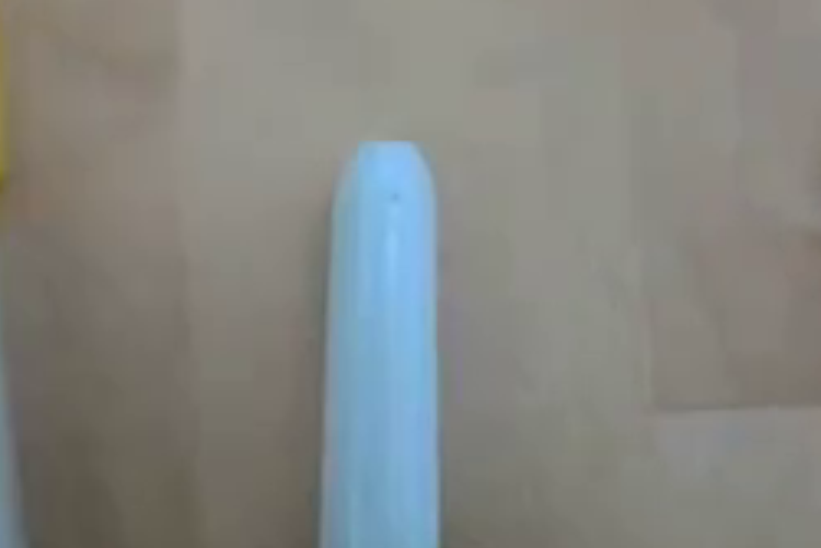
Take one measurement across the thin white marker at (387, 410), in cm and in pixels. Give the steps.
Real size ≈ 1.1 cm
Edge pixels: (323, 410), (438, 410)
Size in pixels = 438 − 323 = 115 px
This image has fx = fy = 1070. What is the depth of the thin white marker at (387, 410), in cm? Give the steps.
Distance = focal length × real size / size in pixels = 1070 × 1.1 / 115 = 10.2 cm
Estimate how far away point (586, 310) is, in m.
0.105
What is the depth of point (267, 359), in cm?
10.4
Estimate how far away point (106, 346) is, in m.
0.103
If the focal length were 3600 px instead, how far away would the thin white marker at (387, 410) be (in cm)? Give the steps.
Distance = focal length × real size / size in pixels = 3600 × 1.1 / 115 = 34.4 cm
